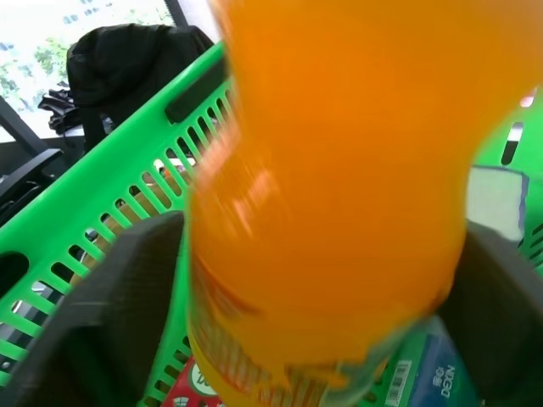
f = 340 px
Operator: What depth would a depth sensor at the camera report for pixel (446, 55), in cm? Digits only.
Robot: 6.4
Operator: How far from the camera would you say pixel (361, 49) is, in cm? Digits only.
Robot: 6.4
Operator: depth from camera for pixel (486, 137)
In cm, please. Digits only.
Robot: 7.2
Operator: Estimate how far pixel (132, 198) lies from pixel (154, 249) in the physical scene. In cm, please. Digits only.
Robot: 14.1
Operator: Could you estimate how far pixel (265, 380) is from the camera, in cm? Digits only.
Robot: 7.7
